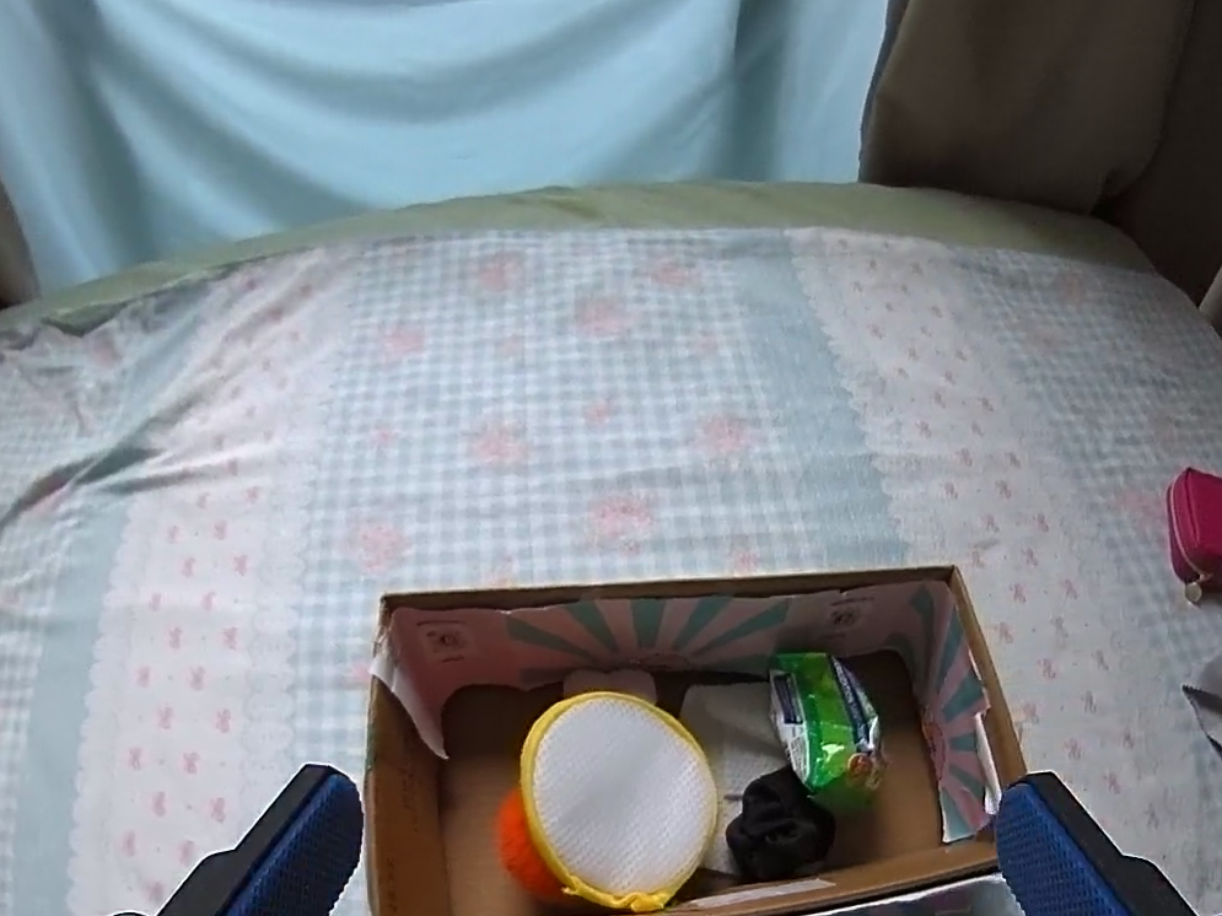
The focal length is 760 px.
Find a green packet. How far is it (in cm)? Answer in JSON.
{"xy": [828, 726], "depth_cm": 40.0}
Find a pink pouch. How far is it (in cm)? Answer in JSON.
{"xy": [1204, 510], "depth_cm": 52.8}
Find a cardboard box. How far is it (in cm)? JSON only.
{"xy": [467, 664], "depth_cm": 42.8}
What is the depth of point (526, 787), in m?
0.339
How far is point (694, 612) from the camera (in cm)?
40.9
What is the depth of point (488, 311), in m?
0.640
